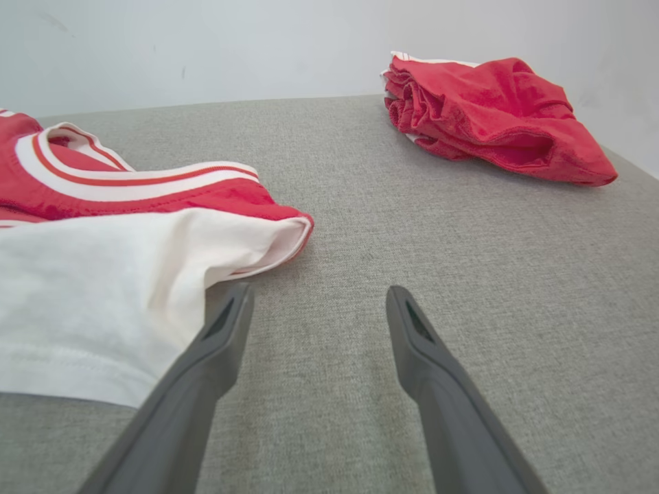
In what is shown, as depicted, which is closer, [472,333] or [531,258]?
[472,333]

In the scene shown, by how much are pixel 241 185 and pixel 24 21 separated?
1.744ft

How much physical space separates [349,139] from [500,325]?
0.18m

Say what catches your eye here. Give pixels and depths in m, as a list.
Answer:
- white sleeve [71, 302]: 0.117 m

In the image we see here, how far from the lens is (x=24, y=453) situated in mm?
113

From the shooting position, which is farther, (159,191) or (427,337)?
(159,191)

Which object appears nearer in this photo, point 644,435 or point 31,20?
point 644,435

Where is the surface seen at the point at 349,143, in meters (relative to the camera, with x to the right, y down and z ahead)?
(0.015, -0.081, 0.266)

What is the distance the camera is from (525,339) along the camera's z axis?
151mm

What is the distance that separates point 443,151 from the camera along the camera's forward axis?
243 mm

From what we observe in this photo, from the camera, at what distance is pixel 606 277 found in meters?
0.18

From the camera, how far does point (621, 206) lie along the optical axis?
22.7 centimetres

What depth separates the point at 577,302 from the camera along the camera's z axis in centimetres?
16.7

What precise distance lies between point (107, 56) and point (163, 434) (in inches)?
23.46

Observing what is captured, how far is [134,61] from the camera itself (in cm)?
48.5

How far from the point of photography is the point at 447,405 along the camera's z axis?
0.234 ft

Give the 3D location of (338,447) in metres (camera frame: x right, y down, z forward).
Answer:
(0.003, 0.072, 0.120)

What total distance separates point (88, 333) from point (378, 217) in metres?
0.15
